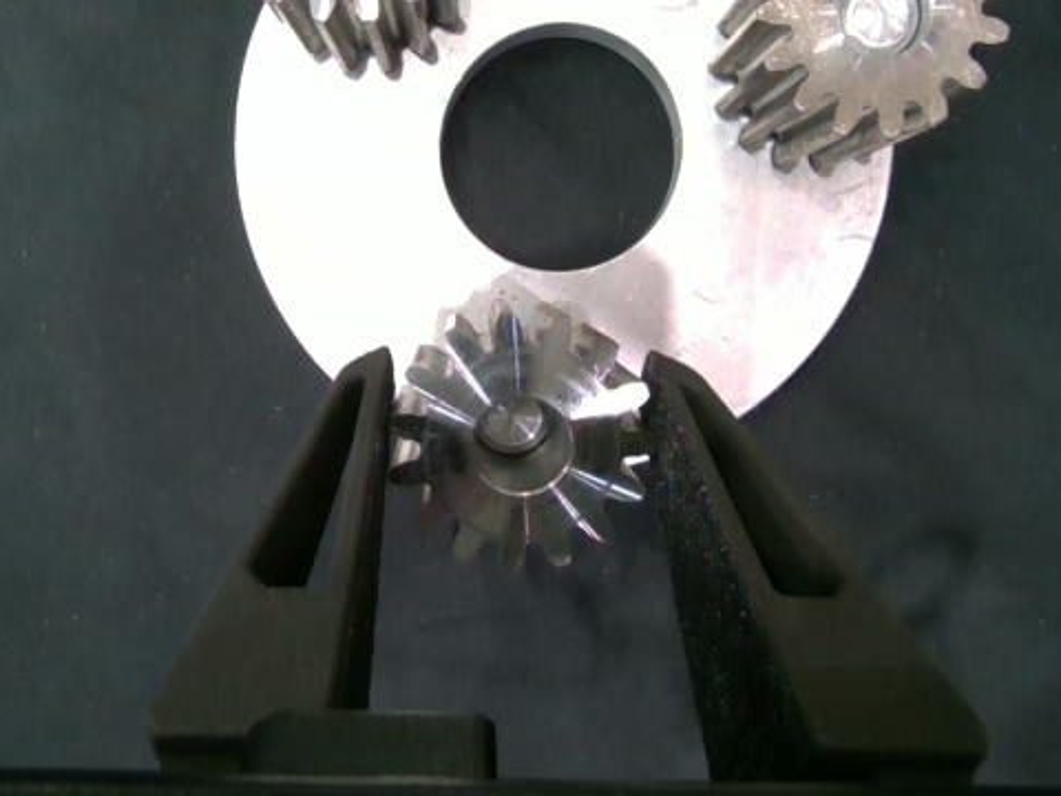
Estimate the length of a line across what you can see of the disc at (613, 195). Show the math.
Physical span ≈ 13.5 cm
Endpoints: (237, 161), (877, 220)
Span in the image = √((877 − 237)² + (220 − 161)²) = 643 px
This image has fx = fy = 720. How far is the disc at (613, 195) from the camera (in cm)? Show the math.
Depth = focal length × physical span ÷ span in the image = 720 × 13.5 ÷ 643 = 15.1 cm
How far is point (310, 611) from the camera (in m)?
0.074
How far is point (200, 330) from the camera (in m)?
0.163
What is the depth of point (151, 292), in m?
0.162
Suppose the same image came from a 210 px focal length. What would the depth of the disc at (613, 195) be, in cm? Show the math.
Depth = focal length × physical span ÷ span in the image = 210 × 13.5 ÷ 643 = 4.4 cm
